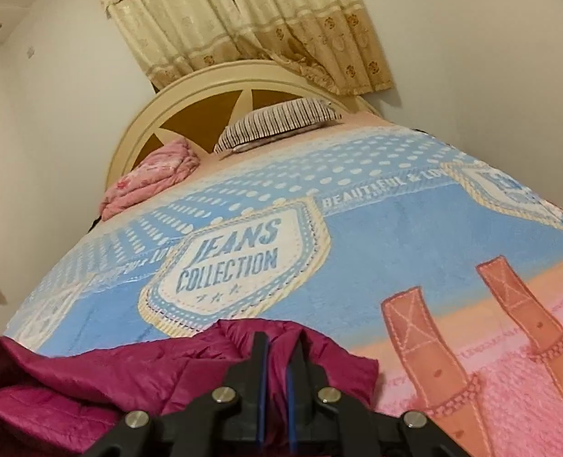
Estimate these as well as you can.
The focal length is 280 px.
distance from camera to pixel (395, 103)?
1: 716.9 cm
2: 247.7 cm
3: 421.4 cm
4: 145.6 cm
4
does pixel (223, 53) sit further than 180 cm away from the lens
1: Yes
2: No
2
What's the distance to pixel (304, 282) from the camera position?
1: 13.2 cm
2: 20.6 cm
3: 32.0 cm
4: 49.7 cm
3
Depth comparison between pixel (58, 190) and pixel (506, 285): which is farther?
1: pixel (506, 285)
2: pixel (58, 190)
2
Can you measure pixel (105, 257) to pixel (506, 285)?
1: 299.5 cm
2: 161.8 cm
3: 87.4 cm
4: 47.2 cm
3
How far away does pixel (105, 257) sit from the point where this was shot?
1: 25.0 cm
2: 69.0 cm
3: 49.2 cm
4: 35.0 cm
2
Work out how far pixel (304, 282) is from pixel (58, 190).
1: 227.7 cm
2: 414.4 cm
1
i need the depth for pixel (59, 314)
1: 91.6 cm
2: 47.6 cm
2
